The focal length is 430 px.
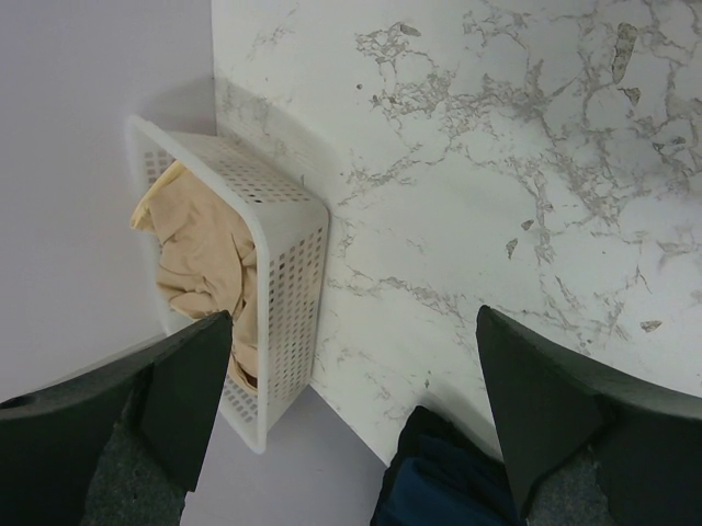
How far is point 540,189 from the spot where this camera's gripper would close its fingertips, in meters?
0.173

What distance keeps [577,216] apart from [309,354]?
0.360 meters

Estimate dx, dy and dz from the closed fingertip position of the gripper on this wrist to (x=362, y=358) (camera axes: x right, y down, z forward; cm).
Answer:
(0.7, 8.5, 32.3)

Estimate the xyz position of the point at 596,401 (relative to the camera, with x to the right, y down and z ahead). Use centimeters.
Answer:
(4.2, 2.4, 7.5)

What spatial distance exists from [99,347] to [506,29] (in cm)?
60.6

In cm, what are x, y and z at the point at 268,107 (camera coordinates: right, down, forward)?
(-9.1, -16.0, 43.7)

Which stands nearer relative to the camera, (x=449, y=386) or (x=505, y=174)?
(x=505, y=174)

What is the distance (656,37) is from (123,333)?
64.9 cm

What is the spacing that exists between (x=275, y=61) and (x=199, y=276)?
27.8cm

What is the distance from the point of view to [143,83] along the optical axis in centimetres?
44.5

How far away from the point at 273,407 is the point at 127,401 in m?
0.425

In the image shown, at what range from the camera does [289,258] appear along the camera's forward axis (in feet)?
1.223

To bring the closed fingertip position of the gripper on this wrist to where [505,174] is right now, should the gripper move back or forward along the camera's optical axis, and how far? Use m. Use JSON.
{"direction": "forward", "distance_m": 0.127}

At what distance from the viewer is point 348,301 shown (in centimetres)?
45.4

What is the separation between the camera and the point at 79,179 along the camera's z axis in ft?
1.472

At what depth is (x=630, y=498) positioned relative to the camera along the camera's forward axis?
6.8 centimetres

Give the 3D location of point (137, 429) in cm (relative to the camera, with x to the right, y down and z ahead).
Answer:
(-4.4, 3.3, 8.6)

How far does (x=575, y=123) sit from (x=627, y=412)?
0.212 metres

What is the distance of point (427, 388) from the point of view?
1.340 feet

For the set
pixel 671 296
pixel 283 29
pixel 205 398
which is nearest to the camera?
pixel 205 398

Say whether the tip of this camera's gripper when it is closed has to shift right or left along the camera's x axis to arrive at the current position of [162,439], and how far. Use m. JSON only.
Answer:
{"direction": "left", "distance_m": 0.043}

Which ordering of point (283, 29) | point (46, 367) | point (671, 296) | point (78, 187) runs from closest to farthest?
point (671, 296)
point (283, 29)
point (78, 187)
point (46, 367)

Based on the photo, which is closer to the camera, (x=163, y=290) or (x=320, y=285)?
(x=320, y=285)

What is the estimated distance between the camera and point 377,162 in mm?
354

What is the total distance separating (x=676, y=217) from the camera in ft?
0.710

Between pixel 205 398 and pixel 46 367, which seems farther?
pixel 46 367

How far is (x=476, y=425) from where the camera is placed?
1.237ft
